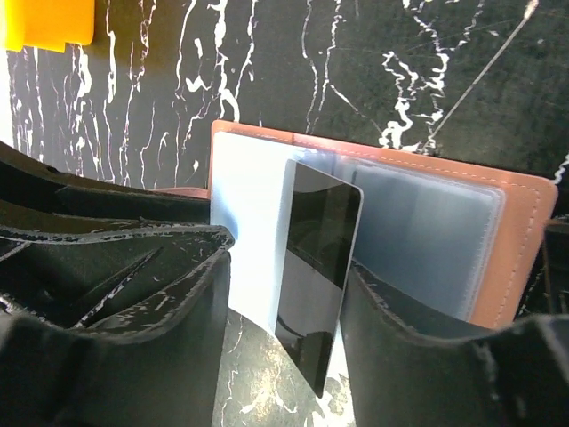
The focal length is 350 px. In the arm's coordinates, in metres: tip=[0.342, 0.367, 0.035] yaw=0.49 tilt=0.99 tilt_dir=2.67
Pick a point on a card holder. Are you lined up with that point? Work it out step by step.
Card holder: pixel (528, 196)
Spot straight below the gripper: (293, 260)
Offset right in the picture ≈ 0.083 m
Offset up in the picture ≈ 0.030 m
Picture right, in the arm's axes = (cos(yaw), sin(yaw)) = (cos(0.49), sin(0.49)) = (0.882, 0.471)
Picture up, in the arm's axes = (-sin(yaw), cos(yaw)) = (-0.471, 0.882)
Move = offset right × picture right + offset up × picture up = 0.083 × (0.882, 0.471) + 0.030 × (-0.471, 0.882) = (0.059, 0.066) m
Goal = tip + move = (0.342, 0.367) + (0.059, 0.066) = (0.401, 0.433) m
Length of the move = √(0.059² + 0.066²) = 0.089 m
Lined up (within 0.02 m)? 0.089 ≥ 0.02, so no
